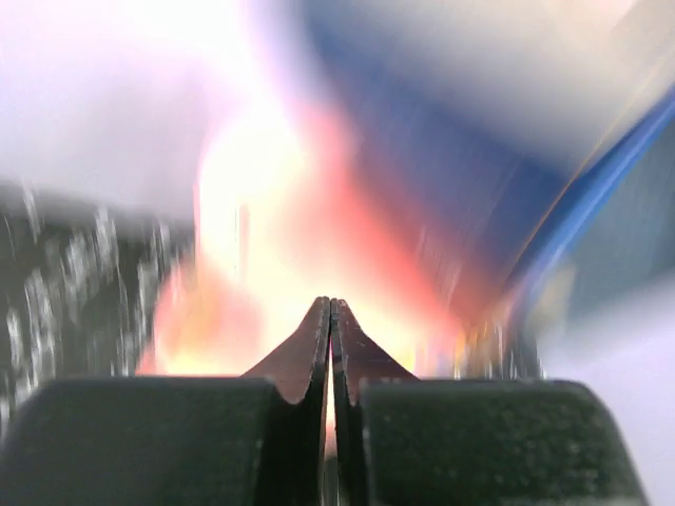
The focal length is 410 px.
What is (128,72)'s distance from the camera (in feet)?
1.31

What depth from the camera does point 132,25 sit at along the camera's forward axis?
36.3 centimetres

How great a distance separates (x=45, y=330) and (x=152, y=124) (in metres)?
0.26

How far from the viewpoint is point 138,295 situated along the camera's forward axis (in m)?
0.53

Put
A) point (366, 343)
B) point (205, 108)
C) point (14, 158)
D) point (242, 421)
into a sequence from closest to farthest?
point (242, 421), point (366, 343), point (205, 108), point (14, 158)

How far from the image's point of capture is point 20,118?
0.44 m

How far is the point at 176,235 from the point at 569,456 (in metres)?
0.63

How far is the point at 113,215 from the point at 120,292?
12.0 cm

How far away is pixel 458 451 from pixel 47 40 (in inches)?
19.08

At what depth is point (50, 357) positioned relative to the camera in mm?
450

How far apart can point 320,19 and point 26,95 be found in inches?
12.15

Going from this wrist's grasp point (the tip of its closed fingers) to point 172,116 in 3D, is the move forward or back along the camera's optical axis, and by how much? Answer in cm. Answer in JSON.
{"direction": "forward", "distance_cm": 29.6}

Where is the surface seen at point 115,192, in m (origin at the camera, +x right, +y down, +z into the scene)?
(-0.293, -0.085, 0.535)

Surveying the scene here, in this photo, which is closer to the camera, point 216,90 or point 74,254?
point 216,90

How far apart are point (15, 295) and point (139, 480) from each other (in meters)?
0.56

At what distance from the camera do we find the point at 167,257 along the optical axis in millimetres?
579

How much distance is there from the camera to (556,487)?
0.03 m

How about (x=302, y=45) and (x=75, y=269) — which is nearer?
(x=302, y=45)

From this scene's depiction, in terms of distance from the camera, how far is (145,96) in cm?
42.2

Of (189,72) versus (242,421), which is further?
(189,72)

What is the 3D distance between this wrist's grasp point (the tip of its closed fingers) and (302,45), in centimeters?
32.2

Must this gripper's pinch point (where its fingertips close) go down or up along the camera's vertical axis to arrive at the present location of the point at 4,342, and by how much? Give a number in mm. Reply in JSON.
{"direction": "down", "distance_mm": 73}

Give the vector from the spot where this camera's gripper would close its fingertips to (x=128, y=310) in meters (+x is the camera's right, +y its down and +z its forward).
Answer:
(-0.265, 0.048, 0.367)

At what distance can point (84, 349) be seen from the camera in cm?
47.1

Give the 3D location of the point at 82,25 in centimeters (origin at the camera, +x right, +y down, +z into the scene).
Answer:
(-22.7, -20.5, 36.0)

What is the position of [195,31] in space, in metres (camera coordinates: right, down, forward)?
(-0.130, -0.206, 0.370)

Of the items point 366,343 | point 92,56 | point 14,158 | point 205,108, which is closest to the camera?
point 366,343
